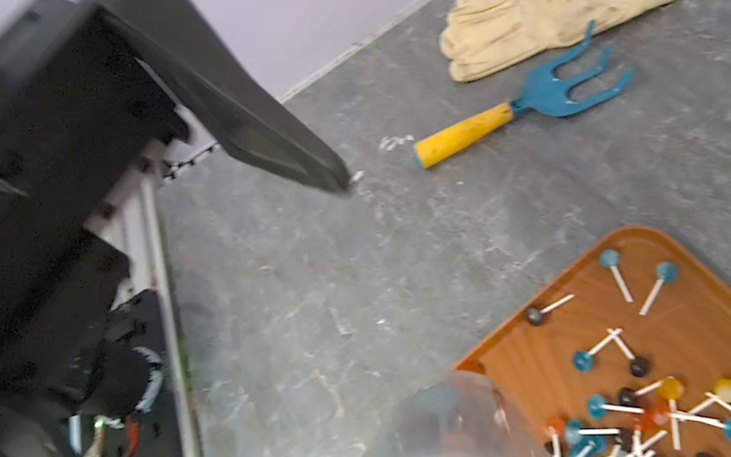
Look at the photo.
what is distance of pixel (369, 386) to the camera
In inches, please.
18 in
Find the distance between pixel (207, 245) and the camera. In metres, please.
0.63 m
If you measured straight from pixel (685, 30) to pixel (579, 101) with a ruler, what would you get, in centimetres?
12 cm
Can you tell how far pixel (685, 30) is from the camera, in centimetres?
48 cm
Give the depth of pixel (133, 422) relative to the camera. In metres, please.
0.54 m
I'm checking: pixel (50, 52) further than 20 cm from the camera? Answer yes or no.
No
